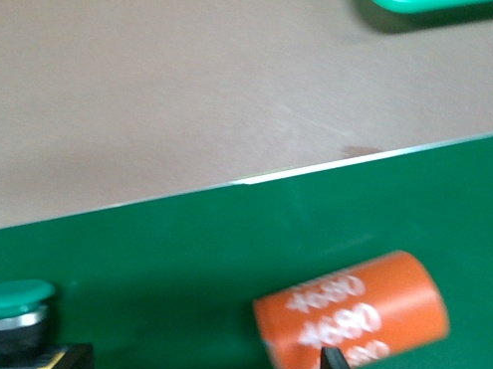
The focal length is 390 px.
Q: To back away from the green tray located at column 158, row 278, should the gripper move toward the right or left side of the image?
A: right
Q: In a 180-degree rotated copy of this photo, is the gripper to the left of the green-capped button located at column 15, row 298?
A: yes
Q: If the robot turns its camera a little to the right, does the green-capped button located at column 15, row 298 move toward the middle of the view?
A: no
